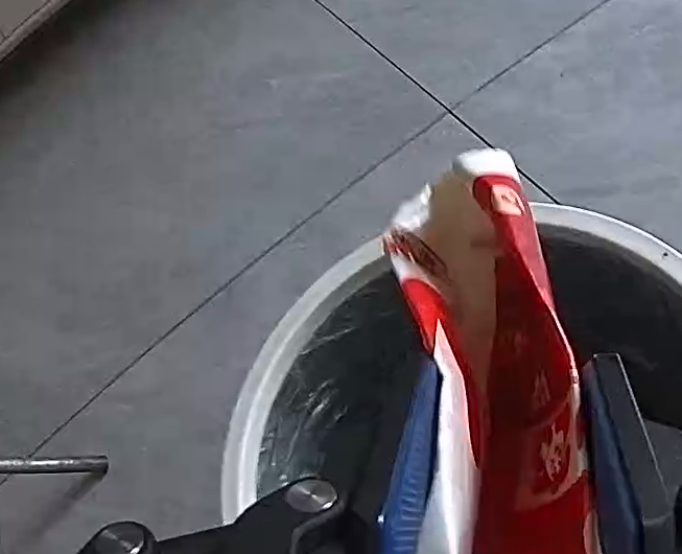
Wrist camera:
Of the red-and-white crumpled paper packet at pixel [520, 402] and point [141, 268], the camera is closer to the red-and-white crumpled paper packet at pixel [520, 402].
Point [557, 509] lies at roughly 106 millimetres from the camera.
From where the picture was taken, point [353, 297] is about 333 millimetres away.
